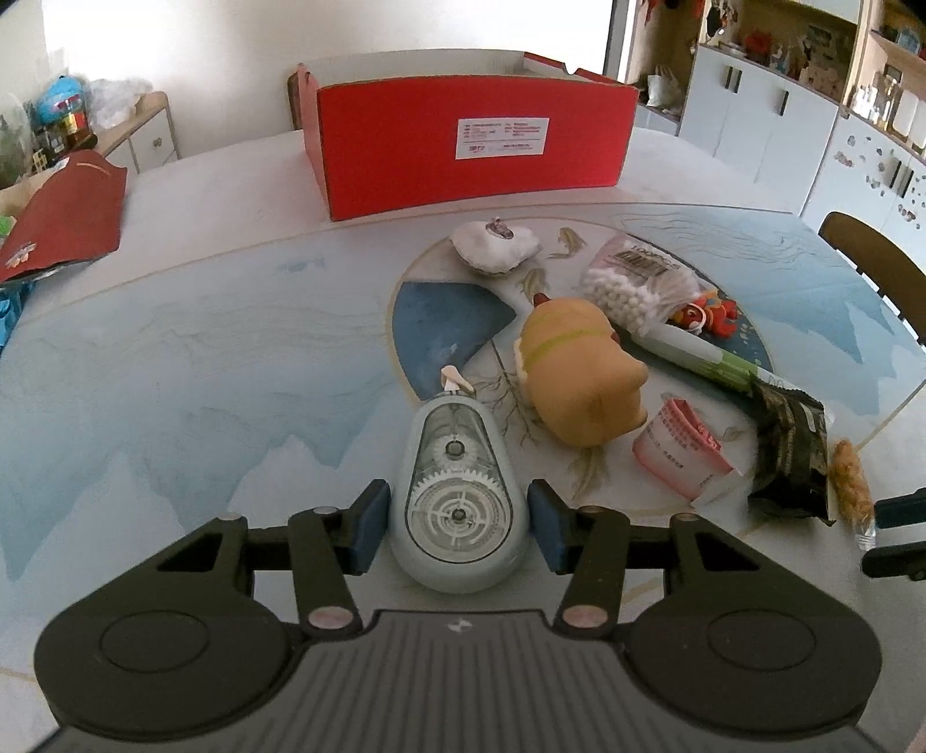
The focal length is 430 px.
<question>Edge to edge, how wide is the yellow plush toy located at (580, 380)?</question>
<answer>4 cm</answer>
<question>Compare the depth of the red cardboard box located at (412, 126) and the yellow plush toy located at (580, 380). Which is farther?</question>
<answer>the red cardboard box</answer>
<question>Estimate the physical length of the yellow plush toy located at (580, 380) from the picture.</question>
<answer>6 cm</answer>
